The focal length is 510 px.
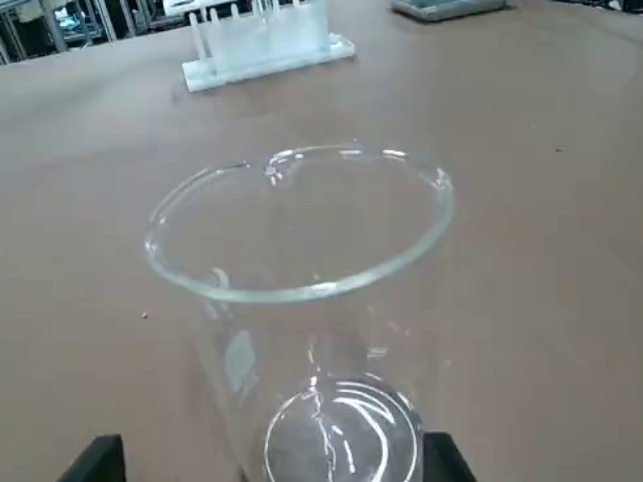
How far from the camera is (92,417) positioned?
0.666ft

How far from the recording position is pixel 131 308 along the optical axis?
0.264 metres

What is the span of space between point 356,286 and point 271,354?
0.168ft

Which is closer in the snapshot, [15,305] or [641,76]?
[15,305]

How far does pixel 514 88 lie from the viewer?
47.4 centimetres

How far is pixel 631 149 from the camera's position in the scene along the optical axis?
339 mm

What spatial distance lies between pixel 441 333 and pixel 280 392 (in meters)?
0.073

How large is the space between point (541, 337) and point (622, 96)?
306 mm

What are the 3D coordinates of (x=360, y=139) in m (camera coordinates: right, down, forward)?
(0.031, -0.084, 0.422)

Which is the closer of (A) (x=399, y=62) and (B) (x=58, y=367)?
(B) (x=58, y=367)

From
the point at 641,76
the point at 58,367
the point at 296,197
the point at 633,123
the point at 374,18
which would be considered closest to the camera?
the point at 58,367

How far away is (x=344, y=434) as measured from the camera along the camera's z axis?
0.182 m

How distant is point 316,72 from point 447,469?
566 millimetres

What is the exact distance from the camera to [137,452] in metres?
0.186

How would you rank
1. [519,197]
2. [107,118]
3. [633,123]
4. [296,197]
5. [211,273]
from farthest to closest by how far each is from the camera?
[107,118] > [633,123] > [296,197] > [519,197] > [211,273]

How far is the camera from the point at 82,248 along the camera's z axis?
32.7 centimetres

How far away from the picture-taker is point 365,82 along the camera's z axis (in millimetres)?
553

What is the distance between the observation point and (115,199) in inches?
15.23

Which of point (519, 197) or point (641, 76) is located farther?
point (641, 76)

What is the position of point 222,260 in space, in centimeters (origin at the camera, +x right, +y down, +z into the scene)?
(-5.7, 1.1, 28.8)

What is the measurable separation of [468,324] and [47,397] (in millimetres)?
187

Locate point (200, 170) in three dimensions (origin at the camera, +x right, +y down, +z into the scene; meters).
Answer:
(-0.099, -0.057, 0.411)

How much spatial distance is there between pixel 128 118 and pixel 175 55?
0.314 metres
